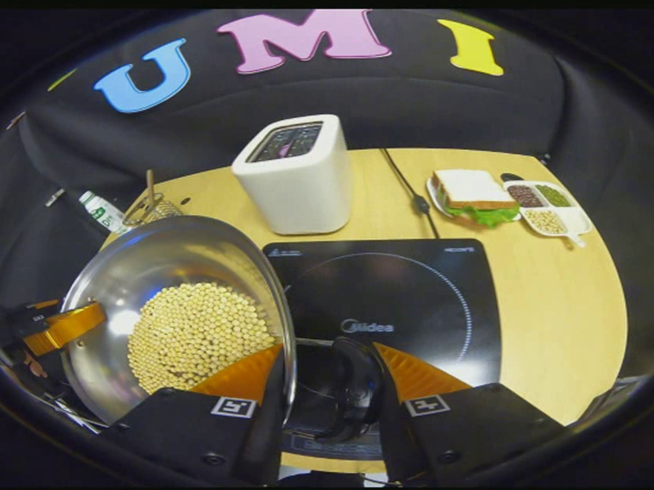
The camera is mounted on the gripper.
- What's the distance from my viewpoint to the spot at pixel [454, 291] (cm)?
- About 21.6 cm
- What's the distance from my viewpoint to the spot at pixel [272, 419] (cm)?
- About 5.9 cm
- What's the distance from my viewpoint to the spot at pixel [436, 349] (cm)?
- About 17.8 cm
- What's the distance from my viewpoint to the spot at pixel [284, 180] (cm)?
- About 25.2 cm
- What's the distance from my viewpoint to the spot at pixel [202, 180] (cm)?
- About 59.0 cm
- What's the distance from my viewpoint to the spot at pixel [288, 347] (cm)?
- About 10.9 cm
